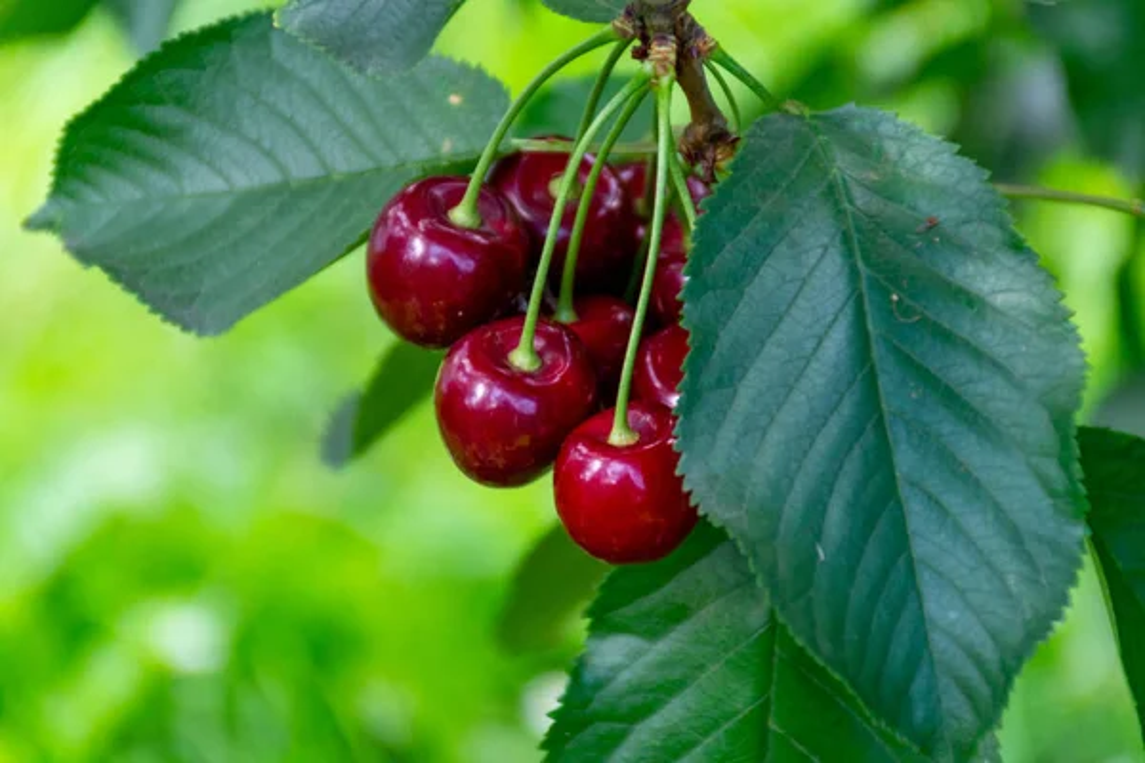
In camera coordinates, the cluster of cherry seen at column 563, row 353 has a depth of 11.8 in.
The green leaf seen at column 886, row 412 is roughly 2.1 in across.
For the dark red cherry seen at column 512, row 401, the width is 0.9 in.
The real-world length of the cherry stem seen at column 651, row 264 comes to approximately 2.0 in.
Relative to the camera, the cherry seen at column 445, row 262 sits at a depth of 12.0 in.
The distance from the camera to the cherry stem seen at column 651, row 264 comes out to 11.6 in.
